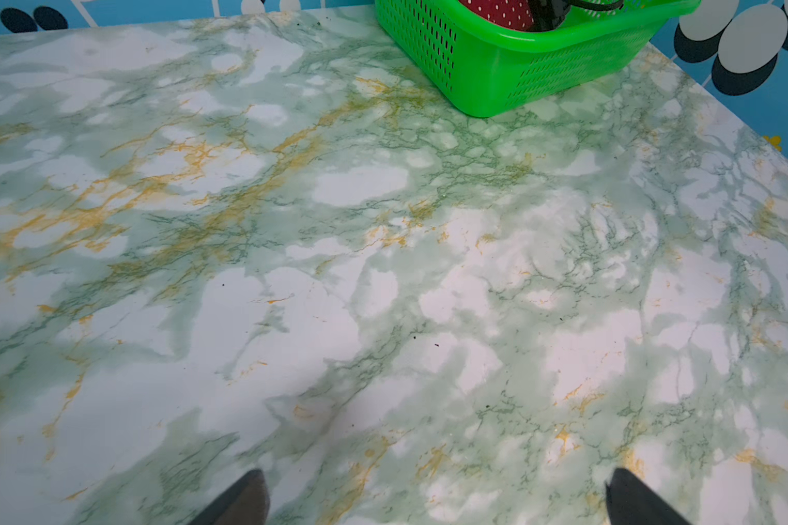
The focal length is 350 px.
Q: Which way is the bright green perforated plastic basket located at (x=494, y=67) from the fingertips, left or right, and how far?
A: Probably 2.3 inches right.
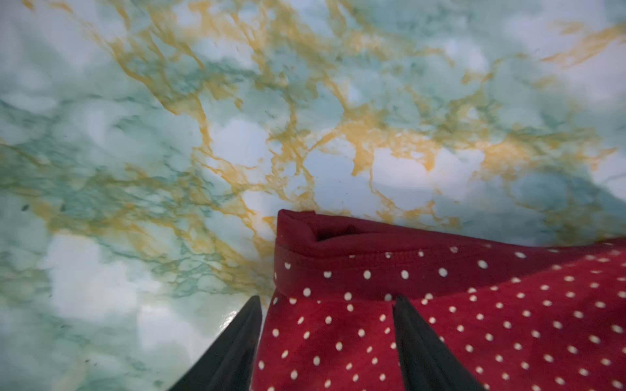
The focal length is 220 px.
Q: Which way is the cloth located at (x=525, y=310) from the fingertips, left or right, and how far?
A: Probably 4.6 inches right.
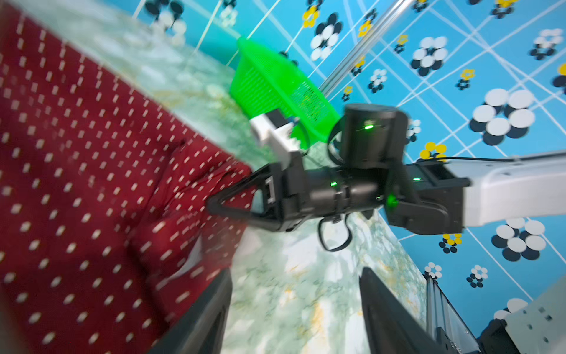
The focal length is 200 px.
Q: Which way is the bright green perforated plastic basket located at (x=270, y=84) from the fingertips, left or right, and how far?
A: Probably 1.6 inches left.
